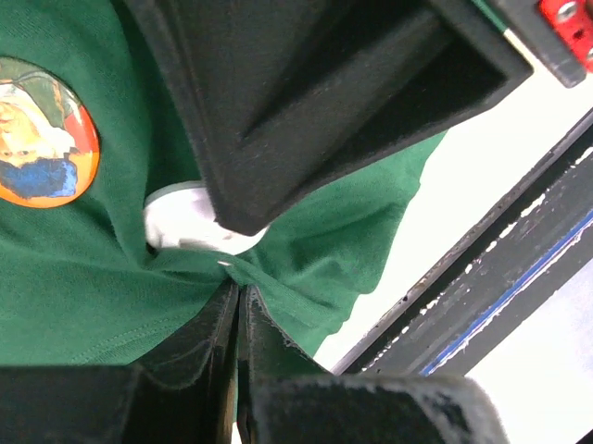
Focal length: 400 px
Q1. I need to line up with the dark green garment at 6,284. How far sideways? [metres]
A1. left by 0.080

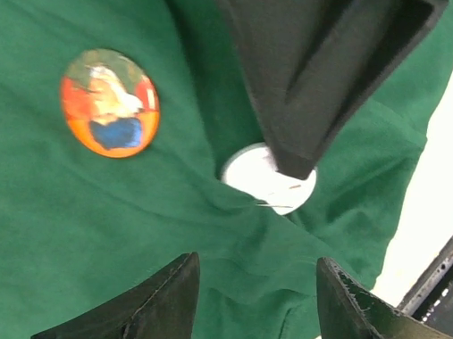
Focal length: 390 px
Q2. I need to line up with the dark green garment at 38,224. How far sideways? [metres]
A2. left by 0.100

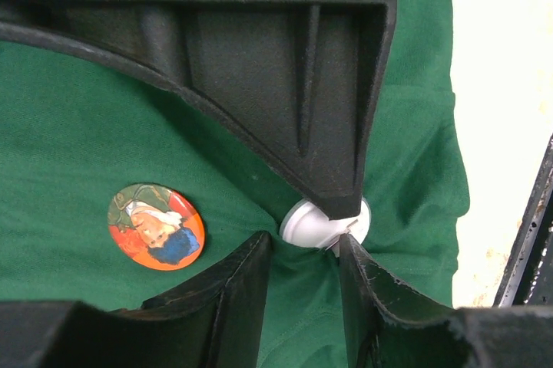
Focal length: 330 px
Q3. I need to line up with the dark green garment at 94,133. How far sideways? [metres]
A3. left by 0.098

